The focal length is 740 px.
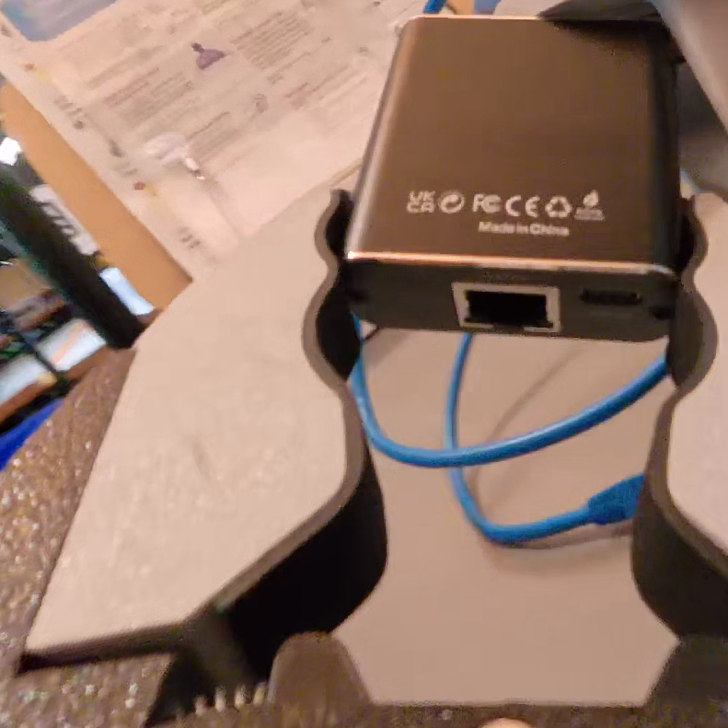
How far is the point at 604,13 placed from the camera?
0.124 m

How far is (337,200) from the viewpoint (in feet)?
0.392

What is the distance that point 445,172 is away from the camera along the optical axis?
116mm

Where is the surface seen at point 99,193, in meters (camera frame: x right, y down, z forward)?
(-0.170, -0.122, 0.536)

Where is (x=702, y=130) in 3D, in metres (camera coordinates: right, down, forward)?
(0.075, -0.052, 0.146)

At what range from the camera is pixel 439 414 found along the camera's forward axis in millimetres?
395

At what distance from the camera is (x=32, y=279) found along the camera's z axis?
3973mm

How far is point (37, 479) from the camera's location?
84mm

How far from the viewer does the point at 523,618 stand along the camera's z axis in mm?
242

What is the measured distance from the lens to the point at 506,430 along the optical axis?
336 millimetres

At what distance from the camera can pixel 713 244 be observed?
100 mm
